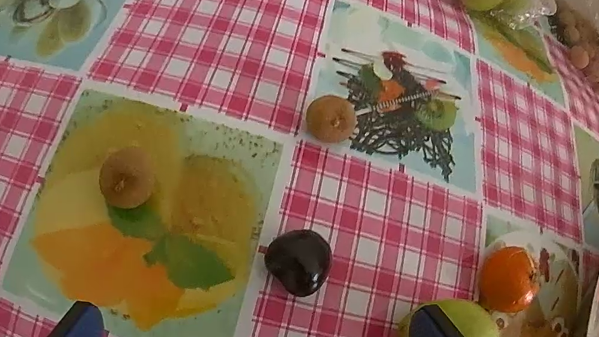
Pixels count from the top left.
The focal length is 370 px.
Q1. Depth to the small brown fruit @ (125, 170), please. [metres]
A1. Roughly 0.148 metres

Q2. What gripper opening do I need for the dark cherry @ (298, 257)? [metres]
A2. Roughly 0.028 metres

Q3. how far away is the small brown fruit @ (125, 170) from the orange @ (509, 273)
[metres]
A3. Roughly 0.193 metres

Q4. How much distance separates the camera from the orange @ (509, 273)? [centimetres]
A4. Roughly 15.5 centimetres

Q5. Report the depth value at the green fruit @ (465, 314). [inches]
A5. Roughly 5.5 inches

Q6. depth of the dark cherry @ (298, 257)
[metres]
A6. Roughly 0.149 metres

